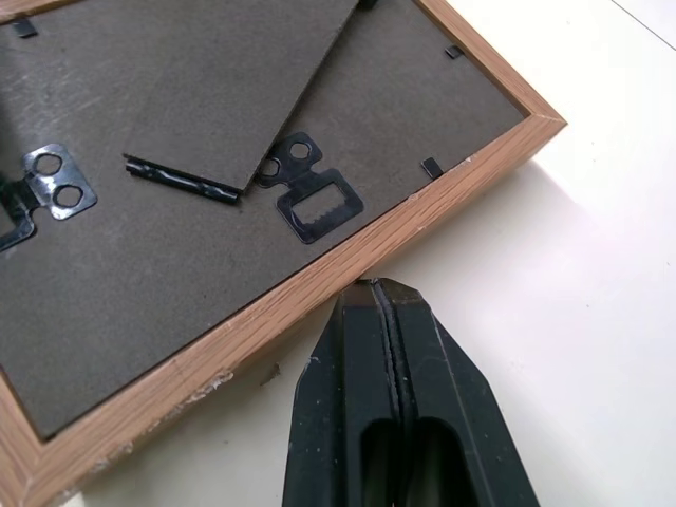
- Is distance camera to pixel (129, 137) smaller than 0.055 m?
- no
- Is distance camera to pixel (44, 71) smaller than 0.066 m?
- no
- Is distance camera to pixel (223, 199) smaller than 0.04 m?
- no
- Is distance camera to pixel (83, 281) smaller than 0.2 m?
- yes
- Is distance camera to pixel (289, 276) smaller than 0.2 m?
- yes
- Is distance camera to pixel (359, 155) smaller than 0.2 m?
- yes
